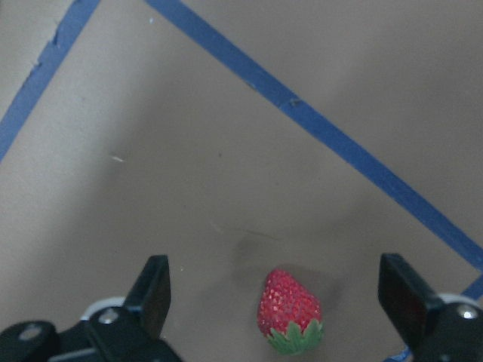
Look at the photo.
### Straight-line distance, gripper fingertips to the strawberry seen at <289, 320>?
about 1.2 inches

